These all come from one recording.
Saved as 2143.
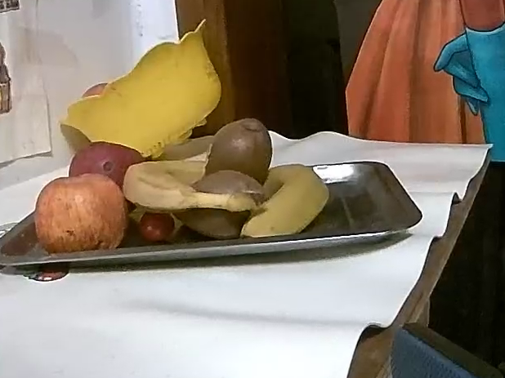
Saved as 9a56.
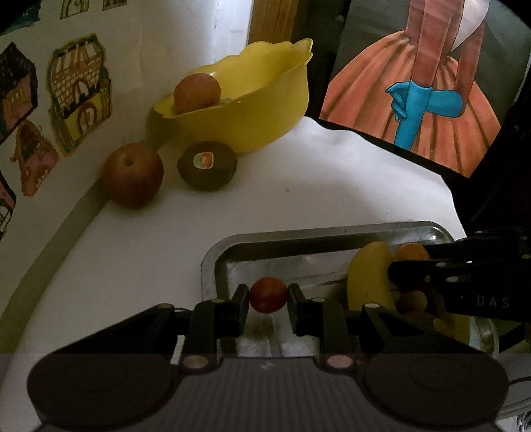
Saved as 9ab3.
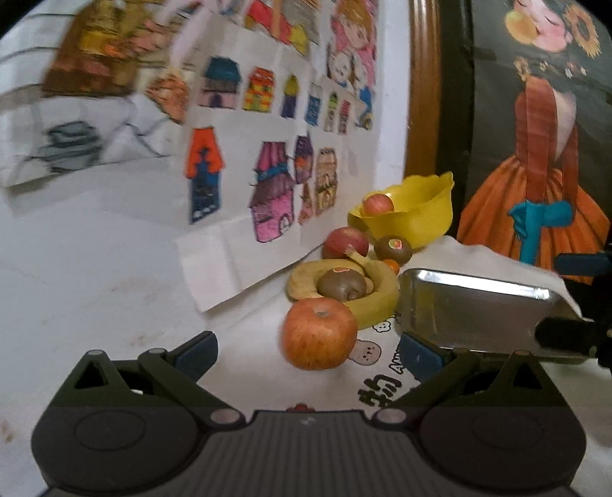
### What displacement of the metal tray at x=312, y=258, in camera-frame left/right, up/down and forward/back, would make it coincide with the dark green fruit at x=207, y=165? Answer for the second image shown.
Left: 10.4 cm, then up: 9.3 cm, then forward: 0.8 cm

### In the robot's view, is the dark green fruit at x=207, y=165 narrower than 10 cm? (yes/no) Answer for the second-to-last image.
Yes

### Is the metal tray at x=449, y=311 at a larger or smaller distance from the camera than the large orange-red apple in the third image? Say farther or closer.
Farther

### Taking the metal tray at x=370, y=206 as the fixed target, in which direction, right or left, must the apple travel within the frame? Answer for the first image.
Right

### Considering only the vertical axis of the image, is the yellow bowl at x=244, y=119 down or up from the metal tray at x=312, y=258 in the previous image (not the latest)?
Up

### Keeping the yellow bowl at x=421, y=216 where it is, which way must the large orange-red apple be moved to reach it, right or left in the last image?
Right

